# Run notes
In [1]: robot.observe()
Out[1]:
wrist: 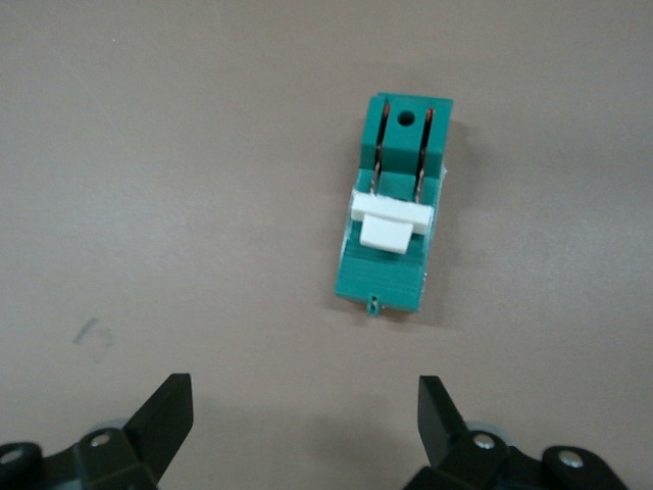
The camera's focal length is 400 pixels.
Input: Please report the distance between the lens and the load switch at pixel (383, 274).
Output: 19.8 cm
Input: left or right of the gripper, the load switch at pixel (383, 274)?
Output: right
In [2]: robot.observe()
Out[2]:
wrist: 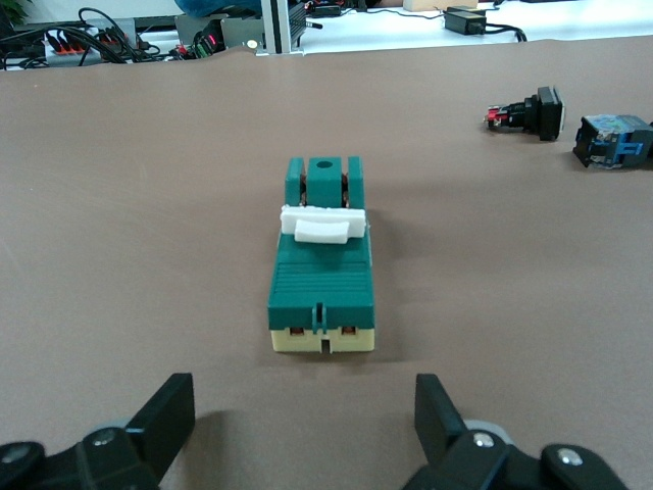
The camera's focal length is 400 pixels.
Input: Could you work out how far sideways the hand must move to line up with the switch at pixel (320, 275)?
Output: right by 0.7 cm
